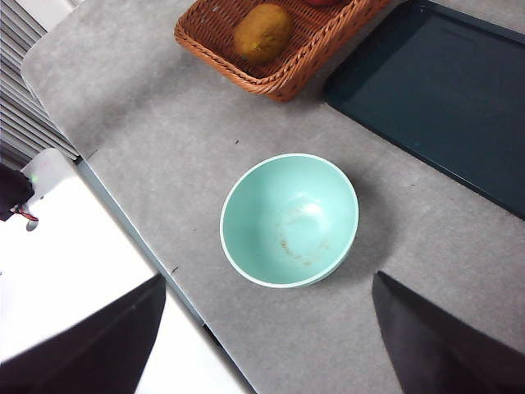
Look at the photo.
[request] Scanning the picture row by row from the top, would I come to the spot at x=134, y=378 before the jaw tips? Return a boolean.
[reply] False
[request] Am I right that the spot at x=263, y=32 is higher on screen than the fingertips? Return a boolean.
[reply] True
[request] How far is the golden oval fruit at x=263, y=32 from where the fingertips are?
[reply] Approximately 364 mm
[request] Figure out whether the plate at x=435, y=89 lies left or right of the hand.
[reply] Right
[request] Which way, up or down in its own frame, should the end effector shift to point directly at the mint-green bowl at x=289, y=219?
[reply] Down
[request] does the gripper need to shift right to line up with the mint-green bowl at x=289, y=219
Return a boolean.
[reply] True
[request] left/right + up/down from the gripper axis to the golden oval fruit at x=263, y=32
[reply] Left by 6 mm, up by 93 mm
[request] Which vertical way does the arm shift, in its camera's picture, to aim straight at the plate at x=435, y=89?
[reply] Up
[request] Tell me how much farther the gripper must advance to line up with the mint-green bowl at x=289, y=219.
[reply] Approximately 225 mm
